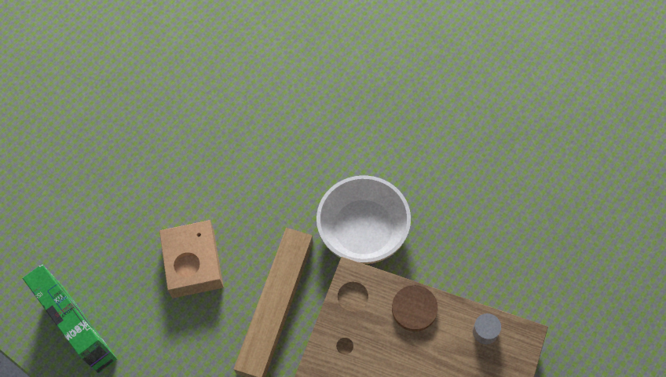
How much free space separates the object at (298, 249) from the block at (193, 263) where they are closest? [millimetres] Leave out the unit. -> 42
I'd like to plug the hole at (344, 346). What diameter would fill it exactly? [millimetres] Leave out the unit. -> 16
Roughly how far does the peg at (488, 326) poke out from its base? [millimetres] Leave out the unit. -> 18
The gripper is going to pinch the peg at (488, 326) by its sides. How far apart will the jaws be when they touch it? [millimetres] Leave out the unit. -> 23
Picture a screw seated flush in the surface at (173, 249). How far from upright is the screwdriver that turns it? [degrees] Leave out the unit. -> 0
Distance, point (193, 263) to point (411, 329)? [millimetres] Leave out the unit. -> 232
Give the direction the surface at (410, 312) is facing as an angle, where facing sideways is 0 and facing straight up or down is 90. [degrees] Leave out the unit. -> 90
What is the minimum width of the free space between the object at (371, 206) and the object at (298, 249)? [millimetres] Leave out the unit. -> 8
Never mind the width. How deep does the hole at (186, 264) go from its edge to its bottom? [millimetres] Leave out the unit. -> 8
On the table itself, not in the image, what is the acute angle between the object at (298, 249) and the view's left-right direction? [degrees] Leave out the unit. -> 72
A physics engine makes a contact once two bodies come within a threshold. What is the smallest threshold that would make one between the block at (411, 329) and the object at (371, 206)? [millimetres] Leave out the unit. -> 9
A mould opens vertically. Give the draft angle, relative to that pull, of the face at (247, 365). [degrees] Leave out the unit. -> 90
